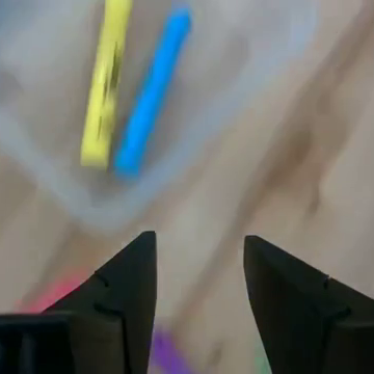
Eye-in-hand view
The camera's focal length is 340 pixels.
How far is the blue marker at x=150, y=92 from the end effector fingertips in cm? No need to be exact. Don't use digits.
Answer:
Fourteen centimetres
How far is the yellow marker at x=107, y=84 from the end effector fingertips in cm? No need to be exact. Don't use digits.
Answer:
Fourteen centimetres
